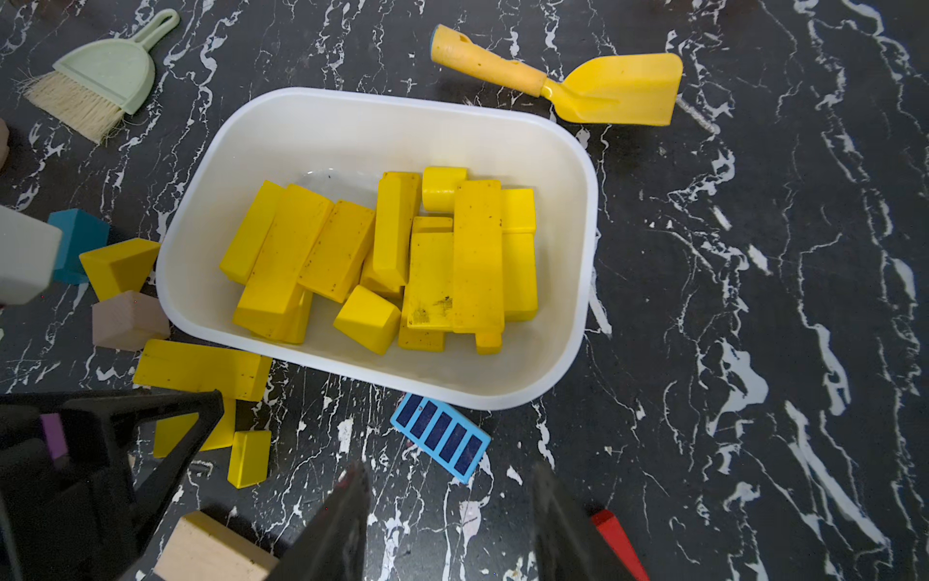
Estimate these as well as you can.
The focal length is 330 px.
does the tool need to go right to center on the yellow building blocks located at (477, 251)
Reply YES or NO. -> YES
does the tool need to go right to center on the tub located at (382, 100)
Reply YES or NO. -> NO
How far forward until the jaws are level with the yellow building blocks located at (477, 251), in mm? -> The yellow building blocks located at (477, 251) is 124 millimetres ahead.
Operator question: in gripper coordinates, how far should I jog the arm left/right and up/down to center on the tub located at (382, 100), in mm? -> Aligning the claw with the tub located at (382, 100) in the end effector's frame takes 46 millimetres left and 98 millimetres up.
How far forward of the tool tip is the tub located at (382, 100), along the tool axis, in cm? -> 18 centimetres in the pointing direction.
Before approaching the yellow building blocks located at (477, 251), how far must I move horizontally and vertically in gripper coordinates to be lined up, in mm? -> The alignment correction needed for the yellow building blocks located at (477, 251) in the gripper's frame is 14 millimetres right and 22 millimetres up.
